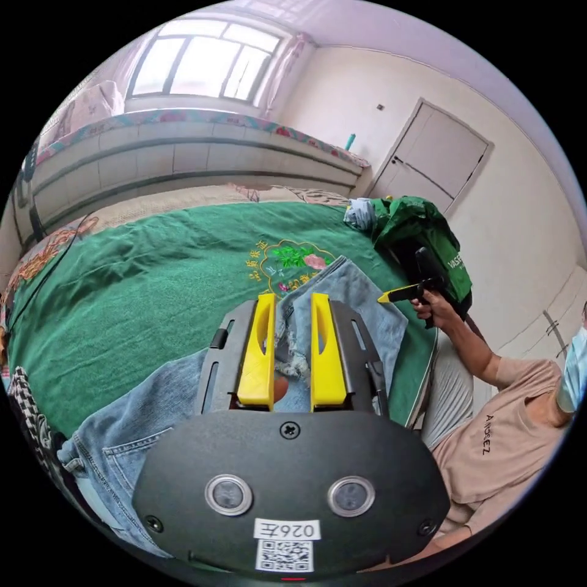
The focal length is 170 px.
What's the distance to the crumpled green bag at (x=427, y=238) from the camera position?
795 millimetres

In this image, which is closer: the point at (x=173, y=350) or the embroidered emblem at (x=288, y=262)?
the point at (x=173, y=350)

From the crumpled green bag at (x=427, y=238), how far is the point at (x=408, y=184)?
2814 millimetres

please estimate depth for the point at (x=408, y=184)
2442 millimetres

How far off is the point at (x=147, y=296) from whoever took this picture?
331 millimetres

